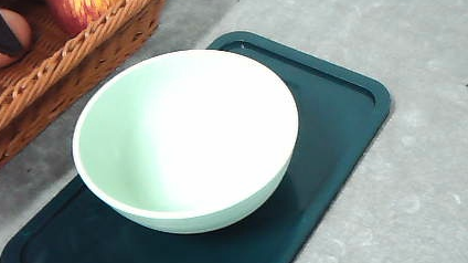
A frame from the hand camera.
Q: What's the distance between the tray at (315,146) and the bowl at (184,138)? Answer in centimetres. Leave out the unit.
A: 9.3
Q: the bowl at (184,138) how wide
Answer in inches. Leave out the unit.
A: 5.0
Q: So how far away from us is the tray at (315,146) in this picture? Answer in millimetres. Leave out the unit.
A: 367
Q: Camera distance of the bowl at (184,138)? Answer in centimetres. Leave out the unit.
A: 35.0
